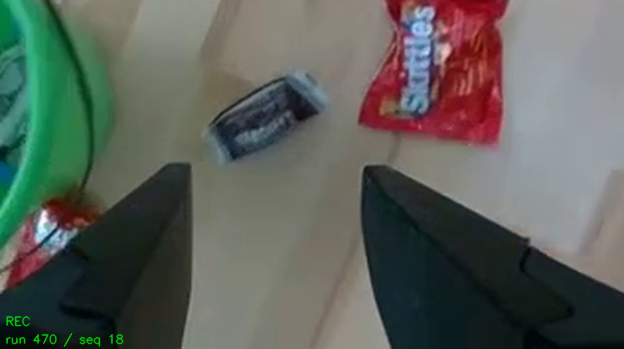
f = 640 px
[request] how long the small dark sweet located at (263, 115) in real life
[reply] Looks like 0.066 metres.
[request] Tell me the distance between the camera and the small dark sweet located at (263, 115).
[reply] Depth: 0.341 metres.
